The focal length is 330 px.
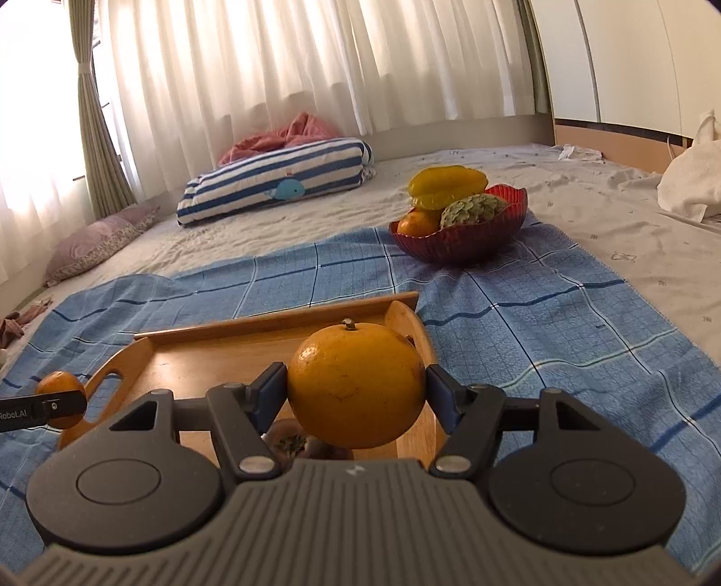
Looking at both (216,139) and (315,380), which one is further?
(216,139)

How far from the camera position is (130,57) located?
1.164 metres

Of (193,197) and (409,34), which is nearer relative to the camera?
(193,197)

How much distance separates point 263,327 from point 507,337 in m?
0.261

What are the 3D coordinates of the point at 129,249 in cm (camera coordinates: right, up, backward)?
(-92.9, 15.4, -114.0)

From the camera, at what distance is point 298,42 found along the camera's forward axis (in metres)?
1.264

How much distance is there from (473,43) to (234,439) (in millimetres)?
1758

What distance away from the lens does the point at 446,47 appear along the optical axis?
124.2cm

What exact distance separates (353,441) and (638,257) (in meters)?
0.469

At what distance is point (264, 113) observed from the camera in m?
1.437

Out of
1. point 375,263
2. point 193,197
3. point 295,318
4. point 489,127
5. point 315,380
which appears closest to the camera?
point 315,380

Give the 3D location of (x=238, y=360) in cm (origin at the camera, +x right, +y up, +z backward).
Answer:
(-12.6, -7.8, -33.8)

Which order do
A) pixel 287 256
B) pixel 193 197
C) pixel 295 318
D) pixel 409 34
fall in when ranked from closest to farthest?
pixel 295 318, pixel 287 256, pixel 193 197, pixel 409 34

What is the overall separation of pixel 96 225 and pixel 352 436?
65.79 inches

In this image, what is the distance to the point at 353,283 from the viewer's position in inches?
18.09

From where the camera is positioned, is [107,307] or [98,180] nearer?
[107,307]

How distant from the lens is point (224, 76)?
1316 mm

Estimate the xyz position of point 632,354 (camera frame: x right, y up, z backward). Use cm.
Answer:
(24.2, -6.0, -21.8)

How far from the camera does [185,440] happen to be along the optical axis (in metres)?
0.226

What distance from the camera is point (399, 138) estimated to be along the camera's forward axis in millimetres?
1466

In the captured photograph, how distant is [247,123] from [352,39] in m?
0.649

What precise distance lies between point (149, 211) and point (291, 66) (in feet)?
3.371

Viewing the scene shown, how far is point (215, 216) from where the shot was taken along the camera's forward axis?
111.6 cm
